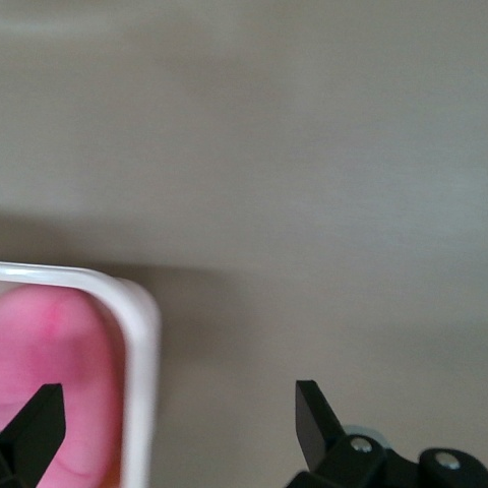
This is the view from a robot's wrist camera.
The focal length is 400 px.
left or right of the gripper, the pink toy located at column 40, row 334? Left
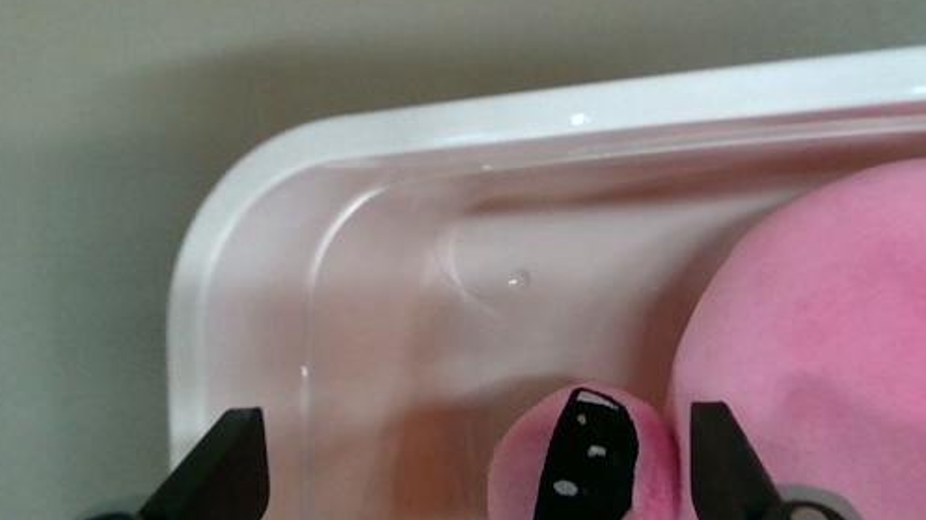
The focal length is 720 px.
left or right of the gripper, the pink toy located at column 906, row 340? Right
